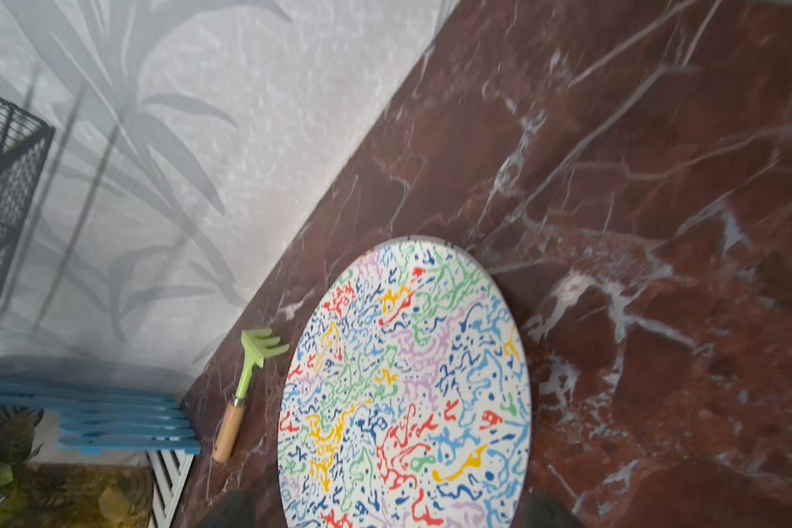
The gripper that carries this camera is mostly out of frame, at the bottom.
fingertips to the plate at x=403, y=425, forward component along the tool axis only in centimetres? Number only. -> 12.5
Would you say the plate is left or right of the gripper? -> right
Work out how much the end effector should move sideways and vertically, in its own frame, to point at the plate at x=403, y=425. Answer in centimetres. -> 1.0 to the right / 9.5 down
